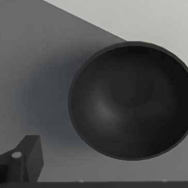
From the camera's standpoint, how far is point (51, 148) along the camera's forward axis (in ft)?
1.19

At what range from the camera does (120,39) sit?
30.1cm

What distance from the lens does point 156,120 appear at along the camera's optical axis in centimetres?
31.9

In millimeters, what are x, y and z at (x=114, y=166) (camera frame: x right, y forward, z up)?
(26, 367, -90)

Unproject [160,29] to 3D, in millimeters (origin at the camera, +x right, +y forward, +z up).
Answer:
(67, 293, 65)

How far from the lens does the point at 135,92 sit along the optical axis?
1.046 ft

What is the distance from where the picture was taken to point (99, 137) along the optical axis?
309 mm

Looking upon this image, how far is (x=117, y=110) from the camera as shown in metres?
0.33

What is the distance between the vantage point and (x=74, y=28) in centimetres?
30.1

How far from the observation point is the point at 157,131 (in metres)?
0.31

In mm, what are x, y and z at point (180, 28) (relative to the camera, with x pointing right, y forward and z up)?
(87, 290, 67)

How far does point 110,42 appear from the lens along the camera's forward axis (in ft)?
0.99
